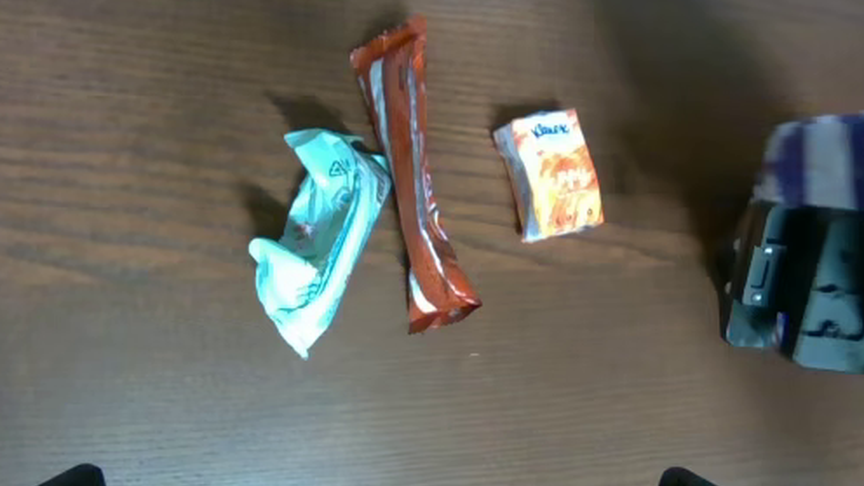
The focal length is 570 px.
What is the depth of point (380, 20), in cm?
34.5
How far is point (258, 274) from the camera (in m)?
0.28
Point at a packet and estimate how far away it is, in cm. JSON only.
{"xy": [389, 61], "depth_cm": 31.4}
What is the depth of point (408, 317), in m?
0.35
